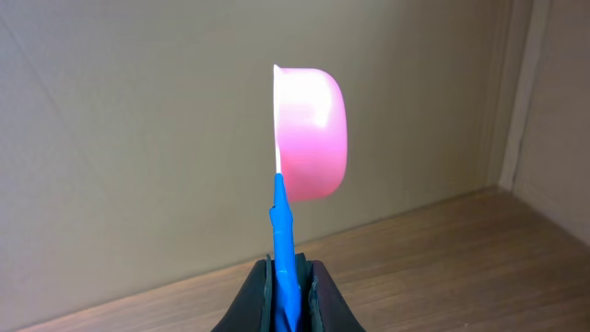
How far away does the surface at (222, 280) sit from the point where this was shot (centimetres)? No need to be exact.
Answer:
62 cm or so.
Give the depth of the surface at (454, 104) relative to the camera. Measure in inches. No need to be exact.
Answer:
22 in.
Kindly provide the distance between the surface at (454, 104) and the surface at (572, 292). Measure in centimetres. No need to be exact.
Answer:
Best guess: 35 cm.
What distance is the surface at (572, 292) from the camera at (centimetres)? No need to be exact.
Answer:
The surface at (572, 292) sits about 45 cm away.
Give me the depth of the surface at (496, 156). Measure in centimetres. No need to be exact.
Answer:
Estimated at 64 cm.
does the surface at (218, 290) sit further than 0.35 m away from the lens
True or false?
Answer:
true
